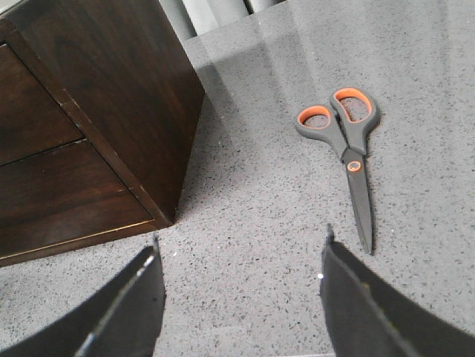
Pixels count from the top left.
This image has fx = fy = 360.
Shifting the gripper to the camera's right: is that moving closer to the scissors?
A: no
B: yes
B: yes
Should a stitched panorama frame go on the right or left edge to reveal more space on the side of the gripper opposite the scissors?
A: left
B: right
A: left
